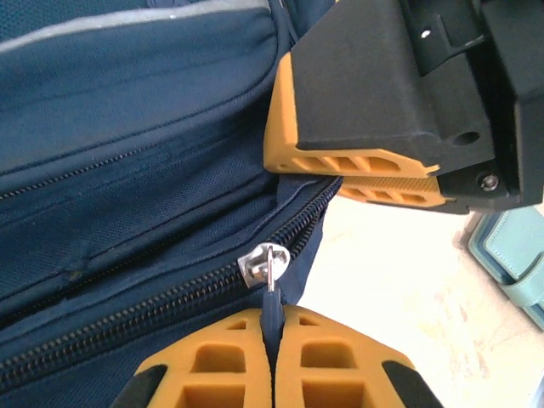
Which object, point [242, 148] or point [158, 320], has more distance to the camera?
Answer: Point [242, 148]
Who is nearer to the camera, point [20, 308] or point [444, 136]?
Answer: Point [444, 136]
Judging from the image, how far is point [403, 250] from point [20, 308] in centimeters?
Answer: 23.6 centimeters
How far is point [328, 186] located from point [158, 320] in centimeters?
Answer: 6.8 centimeters
What's the range from the camera to point [403, 250] in centimeters?
Answer: 25.4 centimeters
Give the depth of point [328, 186] relative to the camera. [centimeters]
Answer: 11.6 centimeters
What's the camera's distance to point [301, 184] in centimeters?
Answer: 11.9 centimeters
